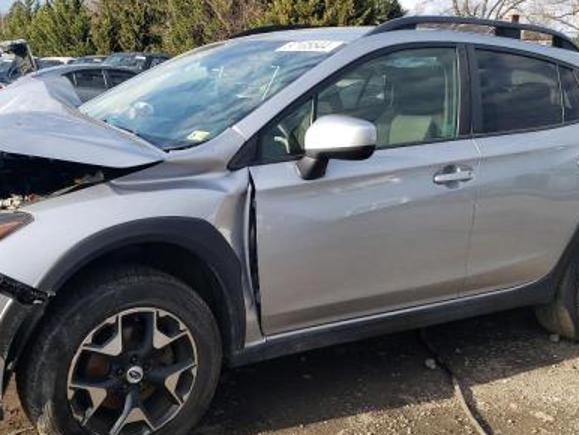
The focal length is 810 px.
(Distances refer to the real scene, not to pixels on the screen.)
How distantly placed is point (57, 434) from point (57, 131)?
1.16 metres

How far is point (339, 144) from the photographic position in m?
3.16

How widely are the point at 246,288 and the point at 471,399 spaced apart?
1416 mm

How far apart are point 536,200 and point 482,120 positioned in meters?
0.51

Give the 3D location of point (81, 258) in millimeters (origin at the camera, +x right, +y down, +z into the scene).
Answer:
(-738, 146, 2839)

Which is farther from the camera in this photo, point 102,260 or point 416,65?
point 416,65

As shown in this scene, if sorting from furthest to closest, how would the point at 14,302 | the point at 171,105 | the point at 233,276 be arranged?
1. the point at 171,105
2. the point at 233,276
3. the point at 14,302

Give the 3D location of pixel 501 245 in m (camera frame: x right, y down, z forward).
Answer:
(1.07, 0.14, 4.17)

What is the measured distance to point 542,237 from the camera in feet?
14.2

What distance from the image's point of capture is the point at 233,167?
3266 millimetres

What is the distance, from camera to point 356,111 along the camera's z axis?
372 cm

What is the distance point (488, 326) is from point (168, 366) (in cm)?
261

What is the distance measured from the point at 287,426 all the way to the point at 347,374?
705mm

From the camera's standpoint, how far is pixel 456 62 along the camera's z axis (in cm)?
413

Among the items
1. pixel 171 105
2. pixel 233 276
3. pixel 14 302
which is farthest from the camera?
pixel 171 105

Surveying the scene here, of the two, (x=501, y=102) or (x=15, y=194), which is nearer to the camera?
(x=15, y=194)

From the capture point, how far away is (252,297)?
3318 millimetres

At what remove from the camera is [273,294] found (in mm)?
3362

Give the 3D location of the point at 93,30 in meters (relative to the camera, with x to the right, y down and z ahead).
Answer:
(-9.85, -9.37, 40.92)

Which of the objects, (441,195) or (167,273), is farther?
(441,195)

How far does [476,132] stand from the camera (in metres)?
4.09

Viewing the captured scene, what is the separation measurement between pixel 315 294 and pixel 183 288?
2.13 feet

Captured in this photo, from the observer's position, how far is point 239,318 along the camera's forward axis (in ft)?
10.8
